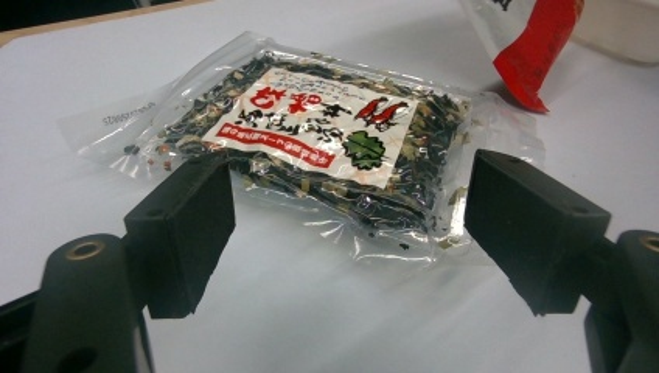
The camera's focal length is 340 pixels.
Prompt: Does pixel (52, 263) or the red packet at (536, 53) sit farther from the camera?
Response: red packet at (536, 53)

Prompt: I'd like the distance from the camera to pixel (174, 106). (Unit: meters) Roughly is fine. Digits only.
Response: 0.24

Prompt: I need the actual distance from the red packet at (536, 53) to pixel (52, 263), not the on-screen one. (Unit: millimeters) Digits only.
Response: 304

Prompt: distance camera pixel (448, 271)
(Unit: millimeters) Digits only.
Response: 171

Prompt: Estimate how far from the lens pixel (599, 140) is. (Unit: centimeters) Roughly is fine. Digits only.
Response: 25

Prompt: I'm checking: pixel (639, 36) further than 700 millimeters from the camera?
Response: no

